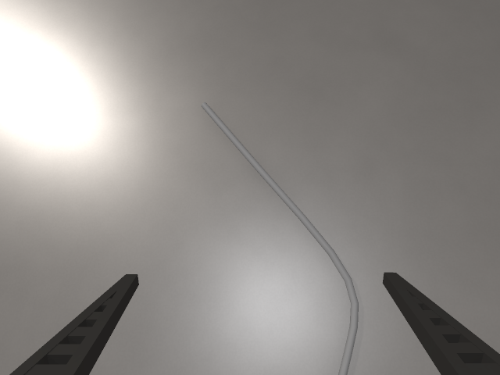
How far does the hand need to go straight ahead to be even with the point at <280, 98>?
89 mm
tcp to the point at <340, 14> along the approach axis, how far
122 mm
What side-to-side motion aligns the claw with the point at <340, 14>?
50 mm right
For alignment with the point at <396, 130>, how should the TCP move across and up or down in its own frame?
73 mm right and 40 mm up
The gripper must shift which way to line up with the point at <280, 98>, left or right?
Right
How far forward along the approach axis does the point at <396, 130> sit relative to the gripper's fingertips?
75 mm
